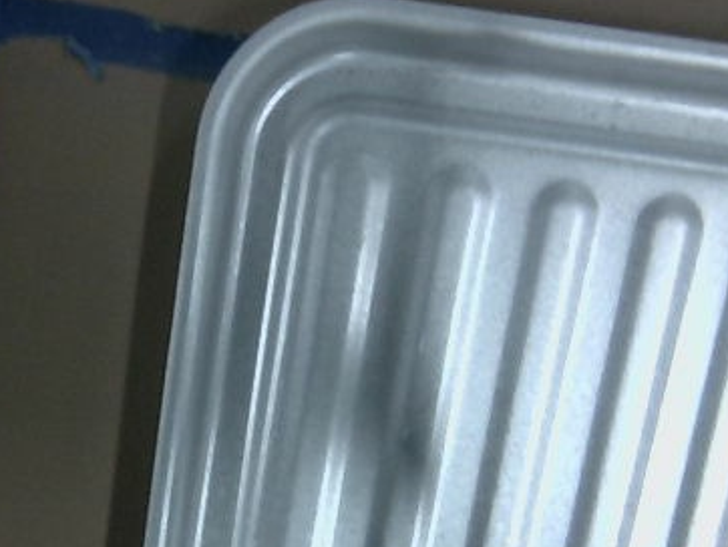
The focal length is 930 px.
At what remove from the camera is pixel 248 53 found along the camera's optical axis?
162 millimetres

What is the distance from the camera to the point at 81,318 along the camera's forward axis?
173 mm

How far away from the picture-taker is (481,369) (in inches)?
7.05

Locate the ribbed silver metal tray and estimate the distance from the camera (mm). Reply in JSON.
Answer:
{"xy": [232, 125], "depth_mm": 167}

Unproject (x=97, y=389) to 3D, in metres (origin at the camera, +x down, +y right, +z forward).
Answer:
(0.022, -0.051, 0.175)

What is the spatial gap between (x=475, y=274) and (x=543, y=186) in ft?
0.07

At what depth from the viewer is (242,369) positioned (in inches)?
6.88

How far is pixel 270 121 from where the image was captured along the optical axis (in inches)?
6.69

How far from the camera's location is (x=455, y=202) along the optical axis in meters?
0.18

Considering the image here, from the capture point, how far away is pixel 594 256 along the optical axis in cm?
17.9

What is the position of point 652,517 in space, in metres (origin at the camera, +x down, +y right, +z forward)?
(0.048, 0.056, 0.185)

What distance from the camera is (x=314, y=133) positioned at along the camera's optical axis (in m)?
0.17

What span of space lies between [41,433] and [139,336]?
1.08 inches

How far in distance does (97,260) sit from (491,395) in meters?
0.08

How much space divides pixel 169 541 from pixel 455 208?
3.30 inches
